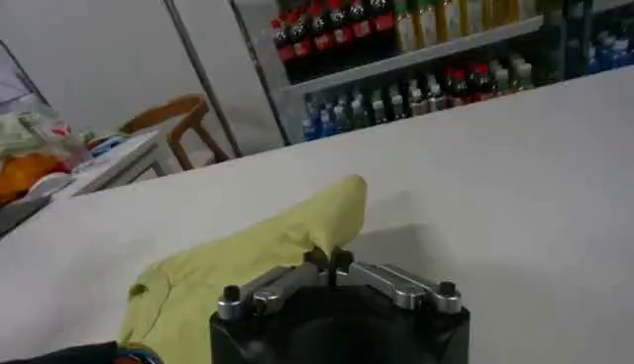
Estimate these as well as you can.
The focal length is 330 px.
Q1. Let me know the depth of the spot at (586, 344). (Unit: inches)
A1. 7.3 in, roughly.

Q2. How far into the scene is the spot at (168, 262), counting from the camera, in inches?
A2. Somewhere near 14.6 in.

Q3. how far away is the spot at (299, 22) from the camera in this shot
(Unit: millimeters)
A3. Maybe 1165 mm.

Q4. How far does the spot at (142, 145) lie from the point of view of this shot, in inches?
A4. I'd say 39.2 in.

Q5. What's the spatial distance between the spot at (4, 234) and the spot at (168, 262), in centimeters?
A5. They're about 57.8 cm apart.

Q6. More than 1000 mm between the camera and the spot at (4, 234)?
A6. no

